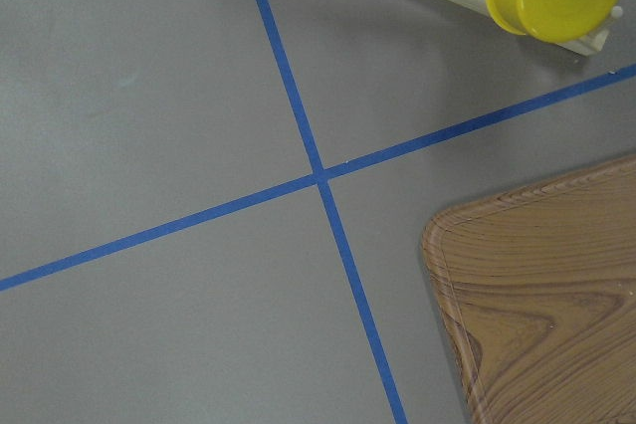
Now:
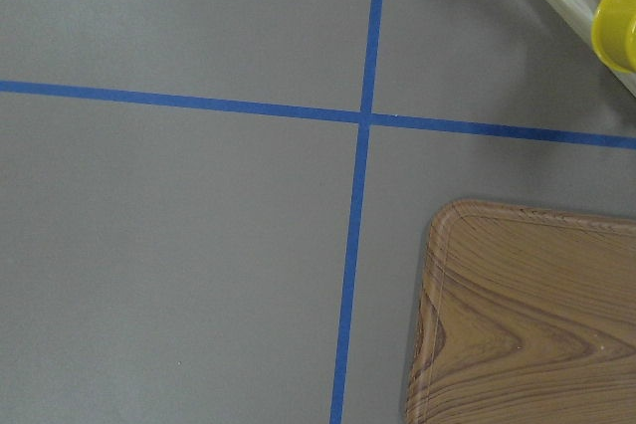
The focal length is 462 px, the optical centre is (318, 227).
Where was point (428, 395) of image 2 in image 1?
[488, 405]
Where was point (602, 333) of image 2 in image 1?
[626, 280]
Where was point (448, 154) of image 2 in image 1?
[409, 176]
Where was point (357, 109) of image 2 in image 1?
[310, 172]
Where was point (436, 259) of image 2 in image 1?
[440, 278]
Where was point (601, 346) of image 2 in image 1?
[630, 292]
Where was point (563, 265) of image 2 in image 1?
[561, 233]
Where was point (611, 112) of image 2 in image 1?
[544, 70]
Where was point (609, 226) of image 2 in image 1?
[588, 178]
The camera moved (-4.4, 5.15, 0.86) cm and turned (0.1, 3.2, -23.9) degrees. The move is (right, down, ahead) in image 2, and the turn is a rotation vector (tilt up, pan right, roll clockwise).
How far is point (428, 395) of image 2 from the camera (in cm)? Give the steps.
Match in image 1: (488, 405)
Lens distortion: small
Corrected for the turn = (488, 405) rotated by (-0.1, -3.2, 23.9) degrees = (375, 451)
Disparity in y = 451 - 395 = 56 px
Pixels from centre = 451 - 227 = 224 px
Depth = (focal length * move down - pixels from centre * move ahead) / disparity = (462 * 5.15 - 224 * 0.86) / 56 = (2379.3 - 192.64) / 56 = 2186.66 / 56 = 39.0 cm
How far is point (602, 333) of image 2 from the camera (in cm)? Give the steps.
Match in image 1: (626, 280)
Lens distortion: small
Corrected for the turn = (626, 280) rotated by (-0.1, -3.2, 23.9) degrees = (545, 390)
Disparity in x = 545 - 602 = -57 px
Pixels from centre = 545 - 318 = 227 px
Depth = (focal length * move right - pixels from centre * move ahead) / disparity = (462 * (-4.4) - 227 * 0.86) / (-57) = (-2032.8 - 195.22) / (-57) = -2228.02 / (-57) = 39.1 cm
